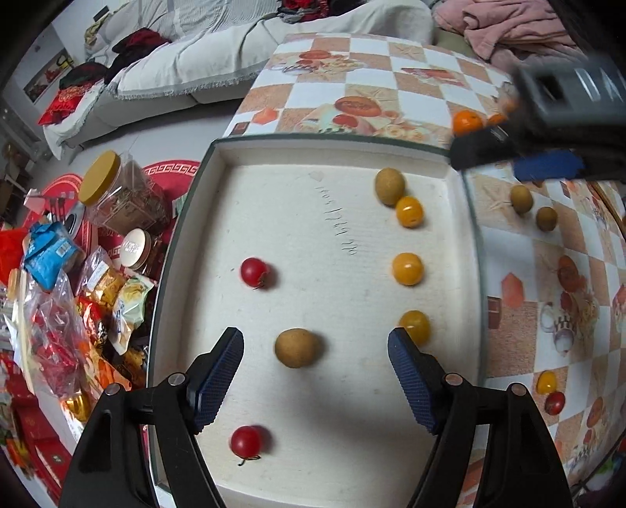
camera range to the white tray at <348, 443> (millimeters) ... 130
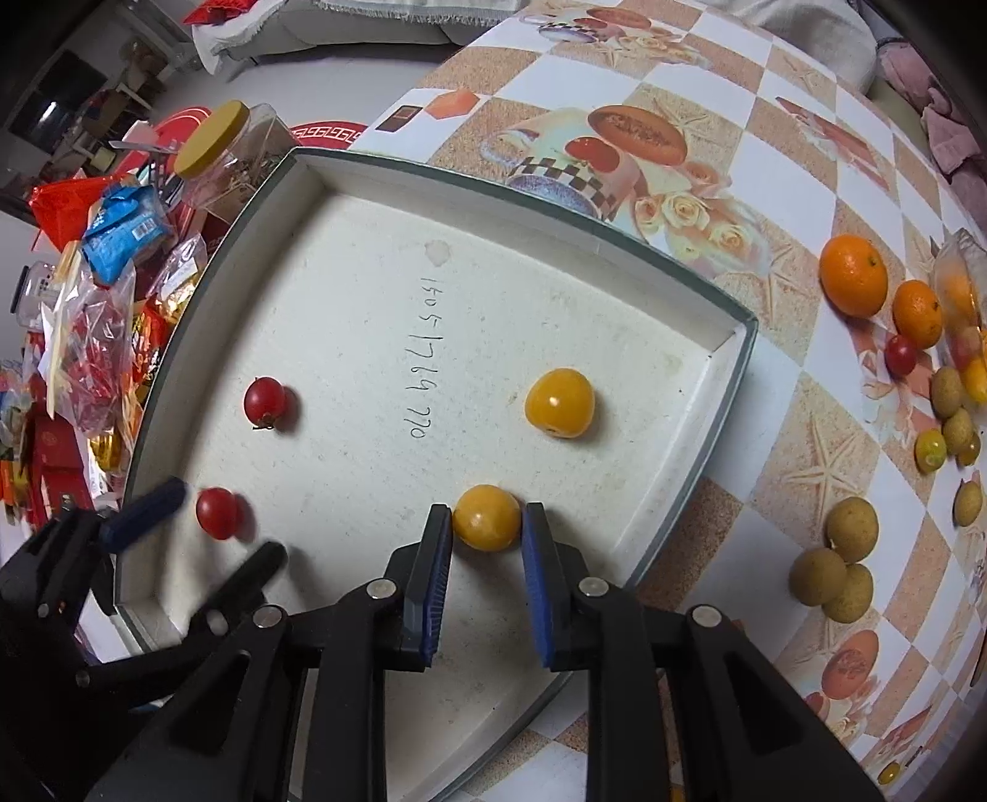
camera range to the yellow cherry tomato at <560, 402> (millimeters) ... 113
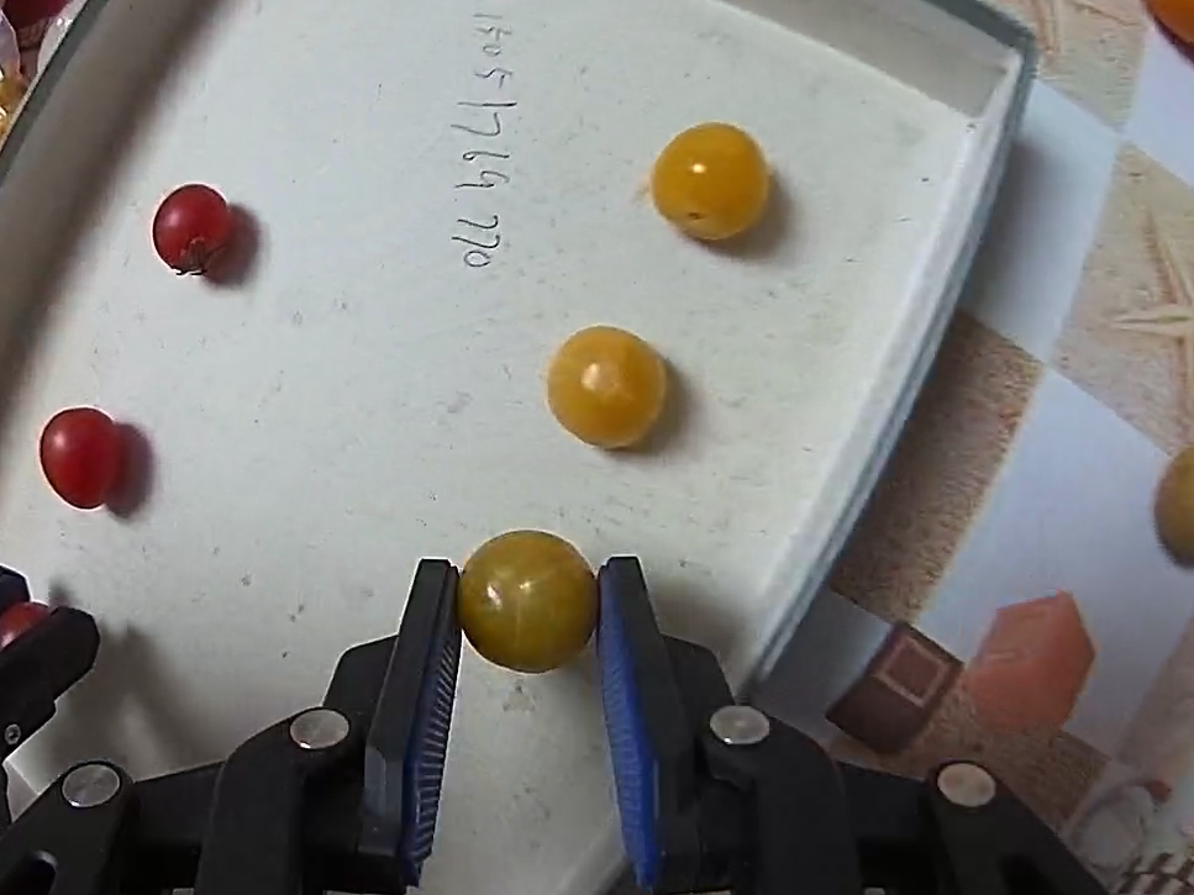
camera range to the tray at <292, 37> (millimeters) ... 178
